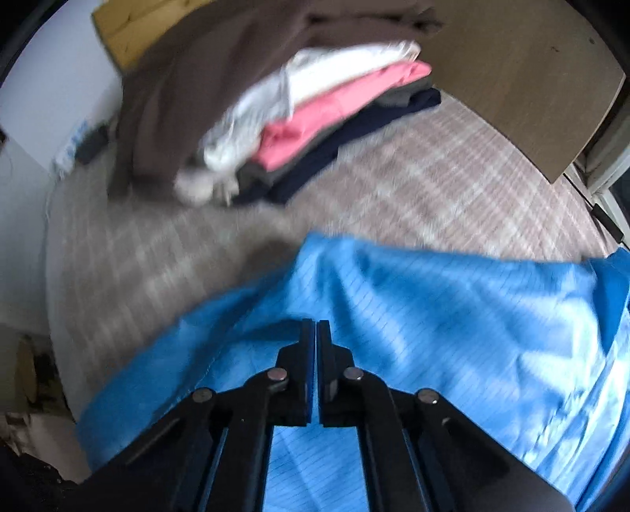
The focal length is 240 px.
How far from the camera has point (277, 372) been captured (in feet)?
0.26

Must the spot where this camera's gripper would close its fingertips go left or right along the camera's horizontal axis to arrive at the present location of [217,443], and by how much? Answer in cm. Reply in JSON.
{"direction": "left", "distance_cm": 3.2}

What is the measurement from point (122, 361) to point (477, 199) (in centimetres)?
34.6

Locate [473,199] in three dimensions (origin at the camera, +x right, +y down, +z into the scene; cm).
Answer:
(13.8, -5.7, 17.6)

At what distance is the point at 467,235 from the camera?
16.6 cm

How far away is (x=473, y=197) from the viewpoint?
0.581ft

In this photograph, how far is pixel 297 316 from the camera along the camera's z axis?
0.442 feet

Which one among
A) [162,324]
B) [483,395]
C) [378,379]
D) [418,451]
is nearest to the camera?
[418,451]

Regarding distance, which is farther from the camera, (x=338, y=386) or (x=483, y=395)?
(x=483, y=395)

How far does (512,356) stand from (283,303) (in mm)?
164

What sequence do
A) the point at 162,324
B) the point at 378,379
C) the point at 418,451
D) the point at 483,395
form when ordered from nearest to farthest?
the point at 418,451
the point at 378,379
the point at 483,395
the point at 162,324

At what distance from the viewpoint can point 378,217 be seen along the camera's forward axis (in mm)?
176

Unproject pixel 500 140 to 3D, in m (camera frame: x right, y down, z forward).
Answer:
(0.225, -0.152, 0.202)

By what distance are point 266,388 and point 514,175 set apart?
0.29m

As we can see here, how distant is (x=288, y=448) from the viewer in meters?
0.12

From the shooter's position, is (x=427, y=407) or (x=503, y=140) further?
(x=503, y=140)

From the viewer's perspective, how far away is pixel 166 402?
133mm

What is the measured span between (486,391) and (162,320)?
0.24m

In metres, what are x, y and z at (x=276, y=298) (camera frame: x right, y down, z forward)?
(-0.023, 0.020, 0.136)

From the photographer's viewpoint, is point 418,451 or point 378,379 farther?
point 378,379

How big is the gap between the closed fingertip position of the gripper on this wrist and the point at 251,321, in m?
0.04

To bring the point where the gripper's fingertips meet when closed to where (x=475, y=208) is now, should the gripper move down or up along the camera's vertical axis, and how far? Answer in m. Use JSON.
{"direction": "up", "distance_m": 0.084}

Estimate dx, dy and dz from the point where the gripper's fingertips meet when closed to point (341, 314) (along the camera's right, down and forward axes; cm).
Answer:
(1.3, -0.8, 0.8)

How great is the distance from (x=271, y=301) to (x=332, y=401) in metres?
0.08

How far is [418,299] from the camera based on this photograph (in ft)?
0.46

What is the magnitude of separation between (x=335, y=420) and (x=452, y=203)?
18.4cm

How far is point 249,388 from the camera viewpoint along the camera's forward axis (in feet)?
0.23
